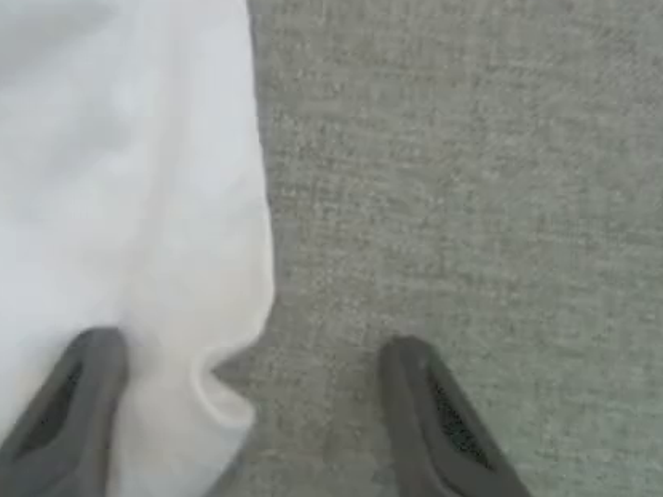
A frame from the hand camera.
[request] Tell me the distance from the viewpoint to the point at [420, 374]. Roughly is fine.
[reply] 10 cm
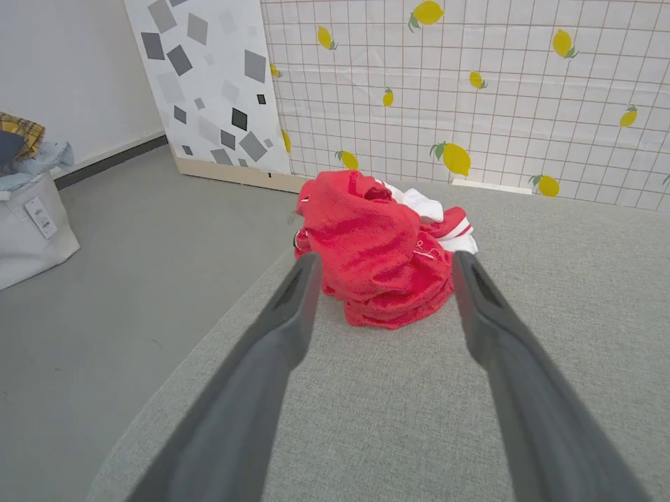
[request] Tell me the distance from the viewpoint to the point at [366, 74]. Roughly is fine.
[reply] 93 cm
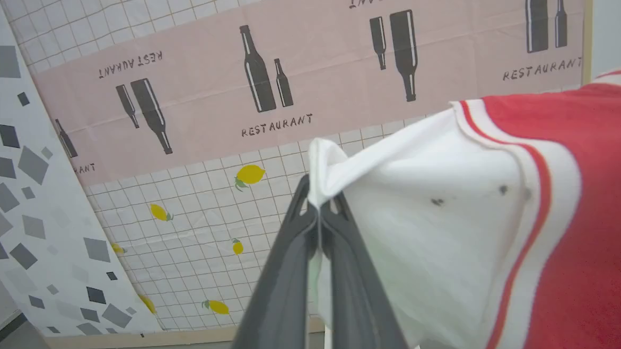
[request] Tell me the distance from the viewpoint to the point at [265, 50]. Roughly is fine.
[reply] 56 cm
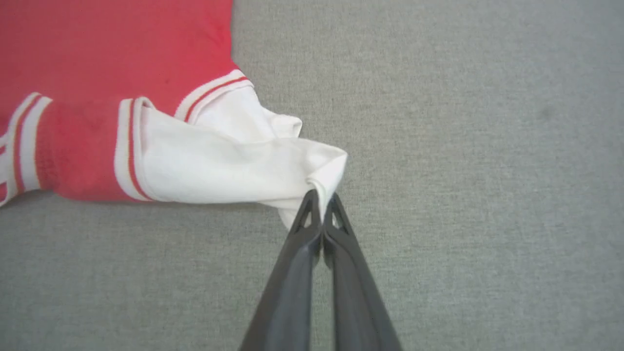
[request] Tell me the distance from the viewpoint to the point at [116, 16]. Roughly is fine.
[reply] 19 cm
